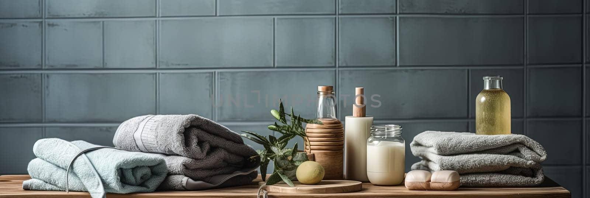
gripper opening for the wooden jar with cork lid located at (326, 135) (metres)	0.08
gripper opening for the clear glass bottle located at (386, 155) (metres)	0.08
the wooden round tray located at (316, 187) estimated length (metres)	0.20
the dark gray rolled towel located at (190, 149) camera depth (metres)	1.24
